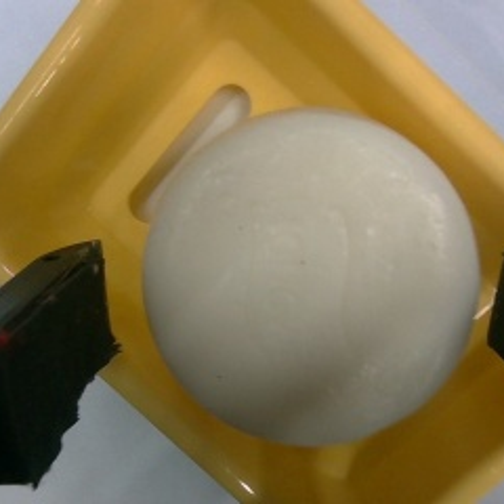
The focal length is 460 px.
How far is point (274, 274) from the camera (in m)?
0.081
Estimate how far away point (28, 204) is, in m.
0.111
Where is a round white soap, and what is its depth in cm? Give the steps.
Position in the image: (313, 278)
Endpoints: (145, 239), (473, 313)
Size in pixels = √((473 - 145)² + (313 - 239)²) = 336 px
Actual size ≈ 6.3 cm
Distance from the camera = focal length · actual size / size in pixels = 460 · 6.3 / 336 = 8.6 cm
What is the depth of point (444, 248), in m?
0.078
